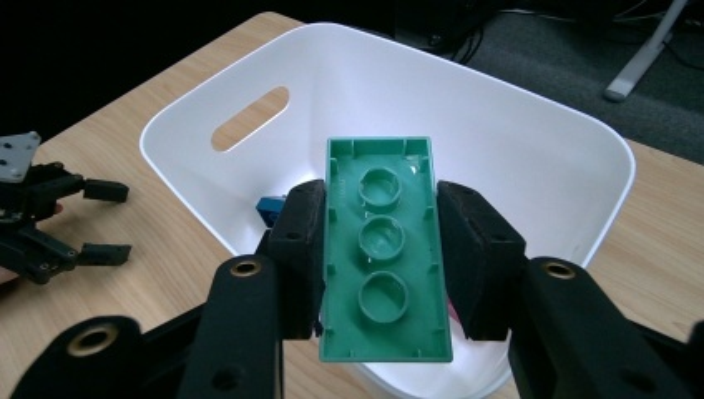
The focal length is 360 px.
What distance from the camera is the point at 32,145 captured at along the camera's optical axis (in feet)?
0.987

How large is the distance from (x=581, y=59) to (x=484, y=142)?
1.527 metres

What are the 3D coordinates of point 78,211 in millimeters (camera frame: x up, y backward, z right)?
(-15, -405, -308)

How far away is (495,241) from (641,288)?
0.296m

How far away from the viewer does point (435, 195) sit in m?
0.102

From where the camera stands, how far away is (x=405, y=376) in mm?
261

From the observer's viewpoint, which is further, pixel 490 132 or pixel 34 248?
pixel 34 248

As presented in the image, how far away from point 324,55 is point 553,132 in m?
0.192

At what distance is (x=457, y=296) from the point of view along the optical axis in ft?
0.279

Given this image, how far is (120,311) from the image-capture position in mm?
325

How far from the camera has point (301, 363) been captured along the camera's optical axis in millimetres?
279

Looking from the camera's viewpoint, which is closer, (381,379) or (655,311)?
(381,379)

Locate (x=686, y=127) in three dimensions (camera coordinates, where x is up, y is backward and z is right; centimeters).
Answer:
(23.5, -117.1, 109.6)

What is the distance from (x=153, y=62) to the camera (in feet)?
2.530

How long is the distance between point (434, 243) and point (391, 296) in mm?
18

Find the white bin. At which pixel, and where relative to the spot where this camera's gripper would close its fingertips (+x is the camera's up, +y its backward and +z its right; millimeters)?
[532,142], offset (43, -118, 107)

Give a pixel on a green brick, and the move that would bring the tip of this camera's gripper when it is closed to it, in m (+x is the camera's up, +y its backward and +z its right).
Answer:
(382, 250), offset (-0.007, 0.016, 0.000)

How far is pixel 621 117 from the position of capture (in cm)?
122.9

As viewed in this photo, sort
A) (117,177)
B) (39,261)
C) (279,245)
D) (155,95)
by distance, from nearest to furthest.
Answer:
1. (279,245)
2. (39,261)
3. (117,177)
4. (155,95)
